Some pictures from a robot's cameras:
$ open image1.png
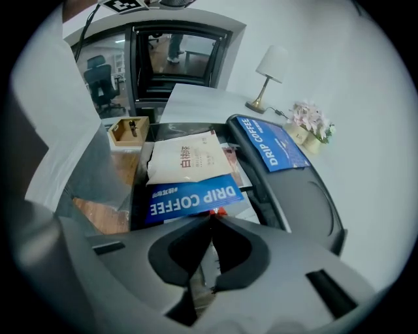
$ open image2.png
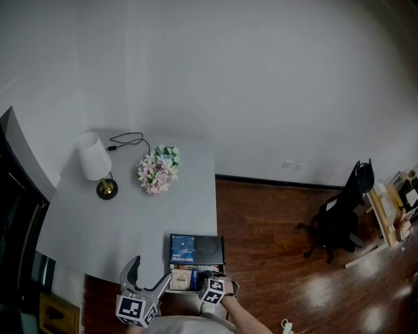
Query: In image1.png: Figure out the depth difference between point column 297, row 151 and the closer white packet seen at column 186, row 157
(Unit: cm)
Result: approx. 2.4 centimetres
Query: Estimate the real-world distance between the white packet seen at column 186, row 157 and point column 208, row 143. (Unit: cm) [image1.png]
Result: approx. 4.1 centimetres
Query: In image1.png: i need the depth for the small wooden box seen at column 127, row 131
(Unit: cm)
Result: approx. 101.4 centimetres
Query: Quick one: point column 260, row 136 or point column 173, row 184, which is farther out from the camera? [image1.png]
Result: point column 260, row 136
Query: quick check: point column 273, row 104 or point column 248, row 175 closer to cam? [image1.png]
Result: point column 248, row 175
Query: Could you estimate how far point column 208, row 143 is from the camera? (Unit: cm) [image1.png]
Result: approx. 13.9 centimetres
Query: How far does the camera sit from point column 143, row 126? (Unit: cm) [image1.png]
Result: approx. 89.1 centimetres
